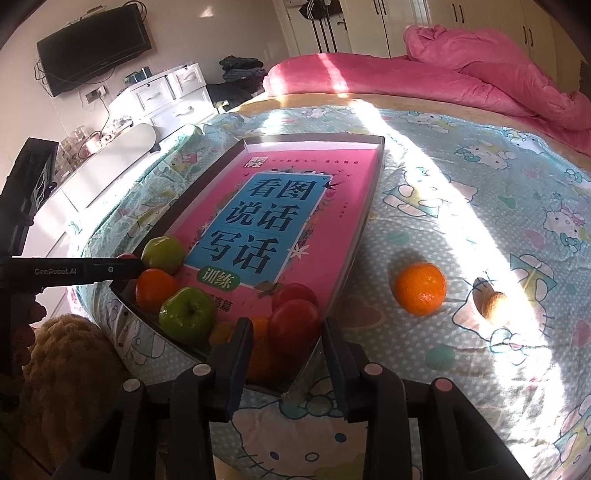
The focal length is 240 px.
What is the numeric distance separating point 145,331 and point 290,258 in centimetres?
16.7

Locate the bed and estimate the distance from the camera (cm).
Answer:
[468, 231], 19.2 cm

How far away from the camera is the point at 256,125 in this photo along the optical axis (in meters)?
0.515

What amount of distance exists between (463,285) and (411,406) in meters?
0.141

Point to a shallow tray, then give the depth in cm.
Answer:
(370, 192), 21.4 cm

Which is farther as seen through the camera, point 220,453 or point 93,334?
point 93,334

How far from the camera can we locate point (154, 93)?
1.038 meters

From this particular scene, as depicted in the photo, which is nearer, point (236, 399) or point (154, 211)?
point (236, 399)

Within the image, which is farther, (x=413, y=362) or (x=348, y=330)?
(x=348, y=330)

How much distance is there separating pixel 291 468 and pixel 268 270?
0.159m

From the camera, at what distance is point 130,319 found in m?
0.212

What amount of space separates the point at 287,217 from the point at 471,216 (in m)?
0.199

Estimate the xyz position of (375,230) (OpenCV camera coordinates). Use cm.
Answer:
(7.5, -0.9, 21.7)

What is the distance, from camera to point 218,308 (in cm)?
18.7

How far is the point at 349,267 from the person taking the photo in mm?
159

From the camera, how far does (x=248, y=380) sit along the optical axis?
0.119 m

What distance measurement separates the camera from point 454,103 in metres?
0.509

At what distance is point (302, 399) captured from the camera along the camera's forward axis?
0.132 meters

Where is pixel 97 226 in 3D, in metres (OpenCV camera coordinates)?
(-0.419, -0.042, 0.381)
